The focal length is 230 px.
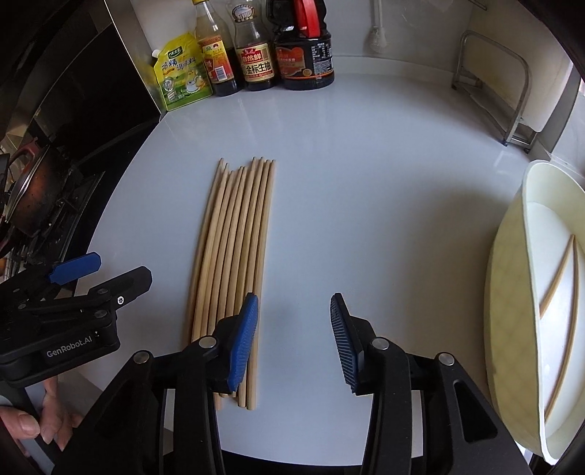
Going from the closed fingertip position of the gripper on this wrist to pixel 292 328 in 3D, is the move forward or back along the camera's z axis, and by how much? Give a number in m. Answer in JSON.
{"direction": "forward", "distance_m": 0.029}

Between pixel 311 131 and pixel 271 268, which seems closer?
pixel 271 268

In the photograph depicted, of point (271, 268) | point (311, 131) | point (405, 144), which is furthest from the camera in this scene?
point (311, 131)

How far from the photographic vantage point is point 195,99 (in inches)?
15.07

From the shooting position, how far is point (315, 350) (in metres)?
0.149

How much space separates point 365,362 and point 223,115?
397mm

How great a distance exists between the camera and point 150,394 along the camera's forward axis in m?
0.049

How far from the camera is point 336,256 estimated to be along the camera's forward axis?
17.9 cm

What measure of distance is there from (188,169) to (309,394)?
0.952 ft

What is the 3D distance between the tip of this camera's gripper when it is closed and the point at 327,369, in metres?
0.055

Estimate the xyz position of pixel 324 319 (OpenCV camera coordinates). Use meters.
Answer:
(0.022, 0.051, 0.159)

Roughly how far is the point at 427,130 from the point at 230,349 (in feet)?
1.098

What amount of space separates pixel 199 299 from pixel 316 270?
9.9cm

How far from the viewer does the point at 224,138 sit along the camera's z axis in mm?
283

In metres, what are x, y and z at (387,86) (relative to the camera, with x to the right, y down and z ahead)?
(0.175, -0.307, 0.313)

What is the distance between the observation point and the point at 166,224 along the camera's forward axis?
0.225 meters

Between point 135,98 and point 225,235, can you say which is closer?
point 225,235

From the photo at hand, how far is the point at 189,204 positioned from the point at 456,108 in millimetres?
465

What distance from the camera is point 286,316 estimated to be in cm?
16.3

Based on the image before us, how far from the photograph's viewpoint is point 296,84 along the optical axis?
31.5 cm

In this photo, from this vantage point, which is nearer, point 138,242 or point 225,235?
point 225,235

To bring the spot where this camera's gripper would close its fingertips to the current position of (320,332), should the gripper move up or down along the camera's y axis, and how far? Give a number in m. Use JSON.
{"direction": "down", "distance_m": 0.024}

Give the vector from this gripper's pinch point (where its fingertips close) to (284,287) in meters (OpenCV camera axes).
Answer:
(-0.009, -0.007, 0.045)

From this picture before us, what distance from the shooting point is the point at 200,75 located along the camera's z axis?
341 mm

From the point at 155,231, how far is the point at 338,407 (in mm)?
252

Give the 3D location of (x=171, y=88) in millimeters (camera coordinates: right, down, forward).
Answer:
(-276, -362, 353)

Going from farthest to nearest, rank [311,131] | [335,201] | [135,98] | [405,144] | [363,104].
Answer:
[135,98] → [363,104] → [311,131] → [405,144] → [335,201]
